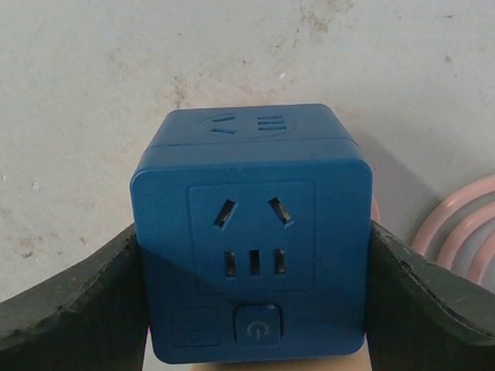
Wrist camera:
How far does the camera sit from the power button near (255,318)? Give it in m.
The power button near (255,318) sits about 0.127 m away.
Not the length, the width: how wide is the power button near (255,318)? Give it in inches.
I'd say 0.5 in.
